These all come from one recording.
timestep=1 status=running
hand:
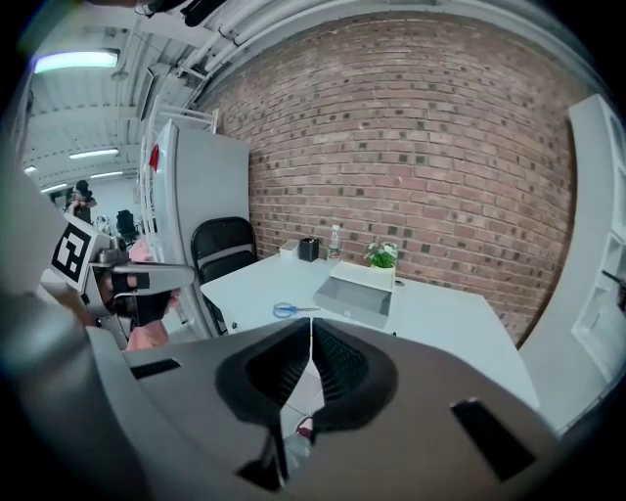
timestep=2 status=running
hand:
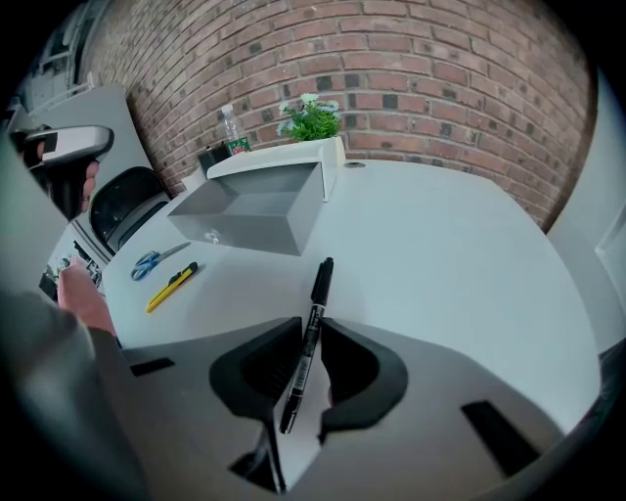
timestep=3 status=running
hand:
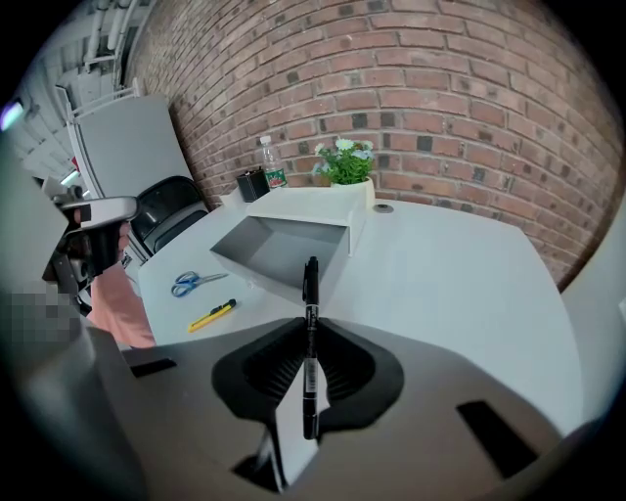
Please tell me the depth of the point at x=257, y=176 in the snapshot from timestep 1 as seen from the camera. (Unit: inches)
39.4 inches

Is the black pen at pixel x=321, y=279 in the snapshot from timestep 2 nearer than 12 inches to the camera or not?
Yes

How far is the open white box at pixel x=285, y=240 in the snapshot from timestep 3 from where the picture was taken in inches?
12.5 inches

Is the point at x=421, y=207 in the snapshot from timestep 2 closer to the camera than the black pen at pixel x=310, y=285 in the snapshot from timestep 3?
No

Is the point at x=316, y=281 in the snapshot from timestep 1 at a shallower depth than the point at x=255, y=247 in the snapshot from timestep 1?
Yes

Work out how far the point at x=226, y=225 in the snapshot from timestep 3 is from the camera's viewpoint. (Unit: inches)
18.1 inches

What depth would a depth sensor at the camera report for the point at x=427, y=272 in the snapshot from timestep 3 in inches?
8.2 inches

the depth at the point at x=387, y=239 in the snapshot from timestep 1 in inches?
27.4 inches

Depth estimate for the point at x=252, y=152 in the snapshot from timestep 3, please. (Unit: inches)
20.8 inches

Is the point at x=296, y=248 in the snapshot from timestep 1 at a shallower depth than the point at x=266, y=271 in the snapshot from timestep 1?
No

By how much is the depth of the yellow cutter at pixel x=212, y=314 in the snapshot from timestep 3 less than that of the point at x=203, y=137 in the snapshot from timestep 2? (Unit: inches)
9.7 inches

